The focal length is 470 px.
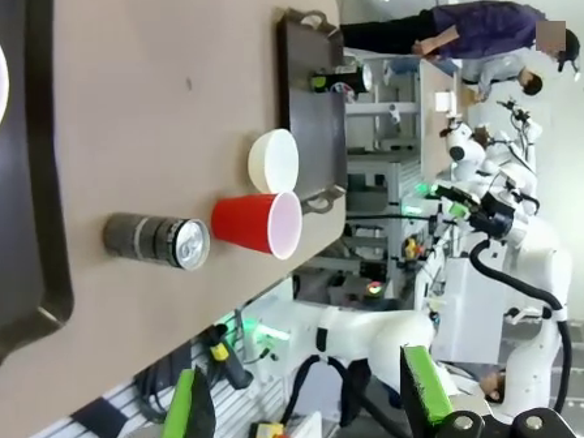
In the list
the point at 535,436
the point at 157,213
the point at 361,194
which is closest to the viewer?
the point at 535,436

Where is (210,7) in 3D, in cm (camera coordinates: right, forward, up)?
(-13.1, 70.6, 34.3)

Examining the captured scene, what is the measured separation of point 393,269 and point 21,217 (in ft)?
10.255

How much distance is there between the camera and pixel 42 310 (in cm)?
46.3

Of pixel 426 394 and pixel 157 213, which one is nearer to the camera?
pixel 426 394

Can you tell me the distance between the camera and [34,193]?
1.441 feet

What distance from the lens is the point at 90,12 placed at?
481mm

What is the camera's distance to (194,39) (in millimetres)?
691

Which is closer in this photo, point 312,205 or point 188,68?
point 188,68

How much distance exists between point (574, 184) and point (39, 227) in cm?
554.4

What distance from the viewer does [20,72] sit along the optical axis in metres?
0.399

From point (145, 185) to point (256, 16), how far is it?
1.409 feet

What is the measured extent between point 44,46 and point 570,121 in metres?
5.514

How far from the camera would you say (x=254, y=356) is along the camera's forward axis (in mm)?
1294

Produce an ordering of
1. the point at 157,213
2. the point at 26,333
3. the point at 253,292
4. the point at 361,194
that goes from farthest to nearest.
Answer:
1. the point at 361,194
2. the point at 253,292
3. the point at 157,213
4. the point at 26,333

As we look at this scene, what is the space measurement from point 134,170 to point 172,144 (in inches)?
3.54

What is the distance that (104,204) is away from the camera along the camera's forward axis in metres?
0.555

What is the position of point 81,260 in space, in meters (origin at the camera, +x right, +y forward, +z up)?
(-0.250, 0.524, -0.051)

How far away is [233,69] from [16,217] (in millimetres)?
492

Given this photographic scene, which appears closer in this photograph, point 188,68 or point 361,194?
point 188,68

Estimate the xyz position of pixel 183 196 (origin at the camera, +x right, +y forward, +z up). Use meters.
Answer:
(-0.165, 0.703, 0.034)

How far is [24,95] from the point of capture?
1.344 feet

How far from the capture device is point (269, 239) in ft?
2.347
